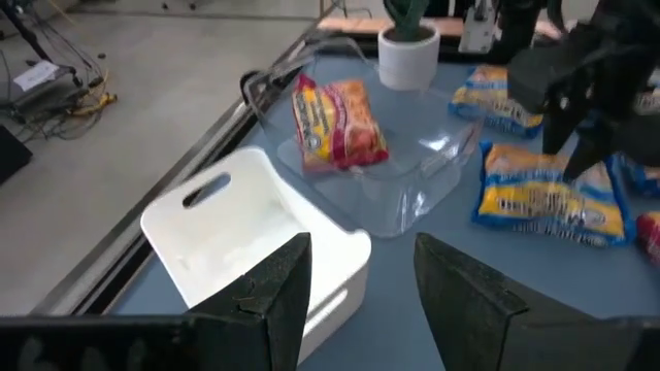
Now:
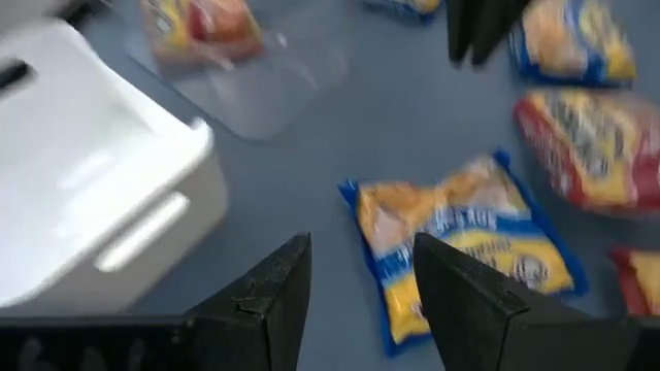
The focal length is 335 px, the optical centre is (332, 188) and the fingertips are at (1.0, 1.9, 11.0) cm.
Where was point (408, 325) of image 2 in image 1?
out of view
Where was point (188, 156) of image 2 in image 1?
[358, 261]
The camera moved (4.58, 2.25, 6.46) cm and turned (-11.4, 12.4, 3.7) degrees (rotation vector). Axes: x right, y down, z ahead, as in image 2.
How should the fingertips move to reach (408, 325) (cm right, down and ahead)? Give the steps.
Same point in image 1: out of view, so can't triangulate
Estimated depth ≈ 19.8 cm
Right of the camera = (x − centre x) × depth ÷ focal length = (408 − 332) × 19.8 ÷ 335 = 4.5 cm
Down from the camera = (y − centre y) × depth ÷ focal length = (325 − 188) × 19.8 ÷ 335 = 8.1 cm
From the fingertips = (right, down, depth) − fingertips = (4.5, 8.1, 19.8) − (1.0, 1.9, 11.0) = (3.5, 6.2, 8.8) cm
Is that point where the fingertips would close? no
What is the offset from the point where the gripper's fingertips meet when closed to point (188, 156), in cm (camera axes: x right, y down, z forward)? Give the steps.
Same point in image 1: (358, 261)
Lens distortion: small
Without the rotation = (358, 261) rotated by (11.4, -12.4, -3.7) degrees = (288, 194)
Disparity in x = 288 − 188 = 100 px
Pixels from centre = 288 − 332 = -44 px
Depth = (focal length × move right − pixels from centre × move ahead) ÷ disparity = (335 × 4.58 − (-44) × 6.46) ÷ 100 = (1534.3 − (-284.24)) ÷ 100 = 1818.54 ÷ 100 = 18.2 cm
Right of the camera = (x − centre x) × depth ÷ focal length = (188 − 332) × 18.2 ÷ 335 = -7.8 cm
Down from the camera = (y − centre y) × depth ÷ focal length = (156 − 188) × 18.2 ÷ 335 = -1.7 cm
From the fingertips = (right, down, depth) − fingertips = (-7.8, -1.7, 18.2) − (1.0, 1.9, 11.0) = (-8.8, -3.6, 7.2) cm
Is that point where the fingertips would close? no
